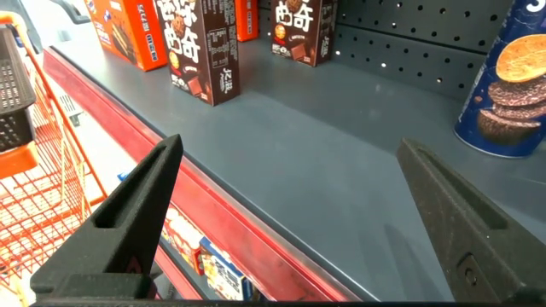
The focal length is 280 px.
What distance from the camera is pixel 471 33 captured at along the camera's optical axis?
13.02 inches

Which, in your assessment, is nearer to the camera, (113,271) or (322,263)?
(113,271)

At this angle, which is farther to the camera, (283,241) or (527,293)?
(283,241)

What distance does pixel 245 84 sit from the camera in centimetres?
38.4

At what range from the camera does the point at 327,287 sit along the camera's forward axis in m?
0.183

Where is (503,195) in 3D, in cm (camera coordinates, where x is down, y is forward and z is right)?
(3.7, 23.7, 19.8)

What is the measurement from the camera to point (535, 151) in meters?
0.282

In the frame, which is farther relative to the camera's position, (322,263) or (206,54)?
(206,54)

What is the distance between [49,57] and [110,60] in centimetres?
13.7

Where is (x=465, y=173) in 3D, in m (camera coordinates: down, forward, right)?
(0.019, 0.256, 0.178)

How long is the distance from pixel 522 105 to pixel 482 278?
25.0 cm

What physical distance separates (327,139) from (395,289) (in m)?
0.153

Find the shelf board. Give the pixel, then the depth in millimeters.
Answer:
[324, 162], 263 millimeters

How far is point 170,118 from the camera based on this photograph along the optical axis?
1.050 feet

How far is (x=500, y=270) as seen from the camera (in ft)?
0.223

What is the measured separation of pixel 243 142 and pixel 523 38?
0.845 ft

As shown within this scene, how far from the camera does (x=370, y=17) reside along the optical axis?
39.7 cm

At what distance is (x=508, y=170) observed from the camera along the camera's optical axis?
10.22 inches
